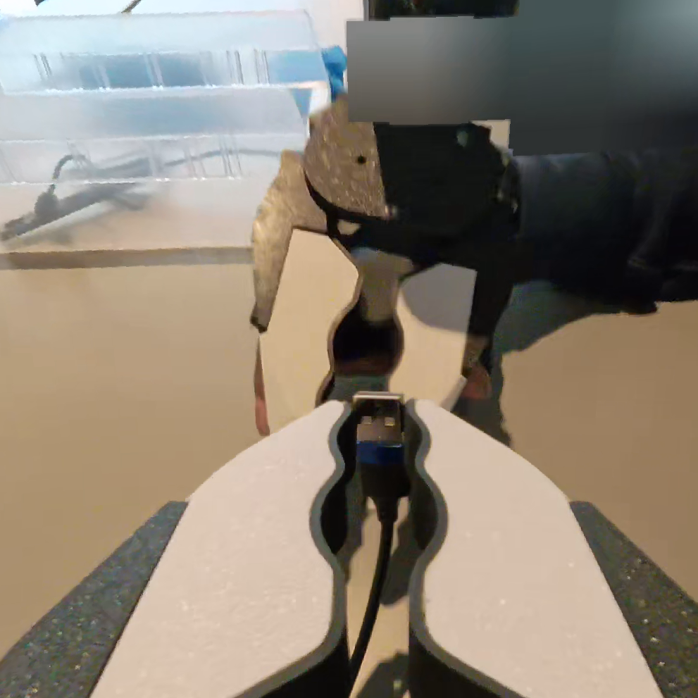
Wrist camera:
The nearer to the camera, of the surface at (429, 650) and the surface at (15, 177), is the surface at (429, 650).
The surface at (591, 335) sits thirteen inches from the camera.
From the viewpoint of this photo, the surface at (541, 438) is eleven inches away.
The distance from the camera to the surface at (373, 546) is nine inches.
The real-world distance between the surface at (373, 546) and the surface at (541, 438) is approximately four inches.
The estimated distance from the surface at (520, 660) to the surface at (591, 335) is twelve inches.
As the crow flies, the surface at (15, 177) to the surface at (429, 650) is seventeen inches.
